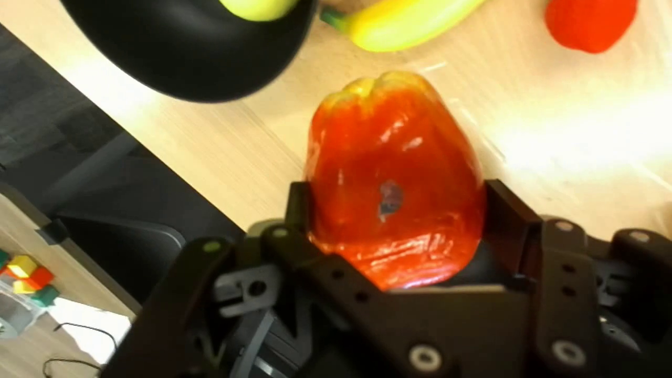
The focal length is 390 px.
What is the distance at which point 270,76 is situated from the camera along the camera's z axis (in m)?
0.24

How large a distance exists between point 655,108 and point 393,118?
0.24 metres

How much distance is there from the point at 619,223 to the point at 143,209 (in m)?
1.27

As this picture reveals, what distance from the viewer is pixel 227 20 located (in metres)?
0.29

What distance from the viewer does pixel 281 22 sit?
25.7 cm

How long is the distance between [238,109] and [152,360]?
0.29 metres

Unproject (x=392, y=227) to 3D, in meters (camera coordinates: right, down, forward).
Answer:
(0.020, 0.013, 0.137)

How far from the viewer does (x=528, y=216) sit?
126 millimetres

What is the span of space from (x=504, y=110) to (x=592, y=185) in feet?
0.33

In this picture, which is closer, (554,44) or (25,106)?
(554,44)

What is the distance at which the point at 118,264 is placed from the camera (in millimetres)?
1280

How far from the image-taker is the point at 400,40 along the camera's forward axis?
0.24 metres

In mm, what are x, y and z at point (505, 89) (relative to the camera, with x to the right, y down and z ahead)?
(121, -73, 279)

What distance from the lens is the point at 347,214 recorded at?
139 mm

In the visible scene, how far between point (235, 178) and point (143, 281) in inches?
44.46

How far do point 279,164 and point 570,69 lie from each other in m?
0.24

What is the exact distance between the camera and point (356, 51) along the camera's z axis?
0.28 meters

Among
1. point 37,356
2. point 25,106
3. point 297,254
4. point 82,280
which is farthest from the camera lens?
point 25,106

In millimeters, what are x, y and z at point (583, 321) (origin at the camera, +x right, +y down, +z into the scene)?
(48, 25, 75)

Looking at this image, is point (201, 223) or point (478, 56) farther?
point (201, 223)

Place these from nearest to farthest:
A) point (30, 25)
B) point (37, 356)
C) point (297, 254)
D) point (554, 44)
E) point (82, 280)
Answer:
1. point (297, 254)
2. point (554, 44)
3. point (30, 25)
4. point (82, 280)
5. point (37, 356)

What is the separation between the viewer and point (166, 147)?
0.38 meters

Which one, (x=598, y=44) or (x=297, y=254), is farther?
(x=598, y=44)
